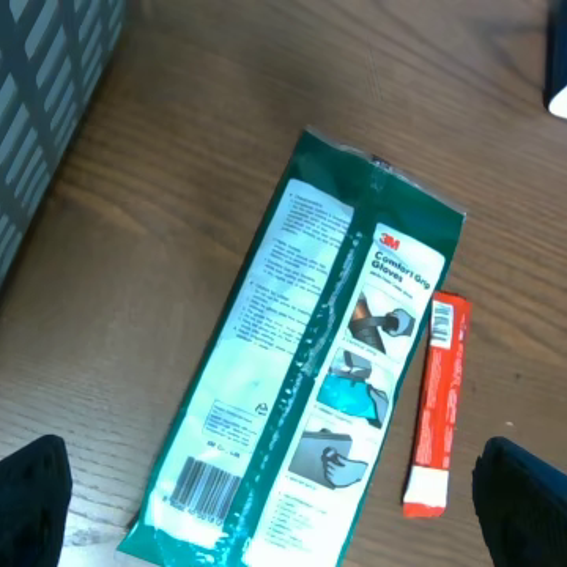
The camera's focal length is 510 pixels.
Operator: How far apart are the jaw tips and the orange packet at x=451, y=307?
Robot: 310 mm.
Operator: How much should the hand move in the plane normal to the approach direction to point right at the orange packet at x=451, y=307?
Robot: Right by 134 mm and down by 108 mm.
